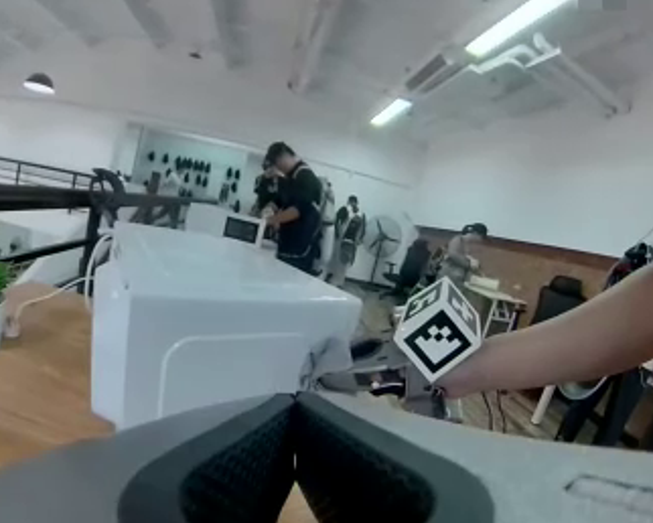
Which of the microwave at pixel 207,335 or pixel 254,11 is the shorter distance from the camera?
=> The microwave at pixel 207,335
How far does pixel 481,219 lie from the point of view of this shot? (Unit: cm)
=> 410.3 cm
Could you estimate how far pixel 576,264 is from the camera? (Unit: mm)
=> 2653 mm
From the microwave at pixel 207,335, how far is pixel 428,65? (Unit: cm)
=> 336.6 cm
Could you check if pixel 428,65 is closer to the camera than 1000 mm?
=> No
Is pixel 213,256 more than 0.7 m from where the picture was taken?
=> No
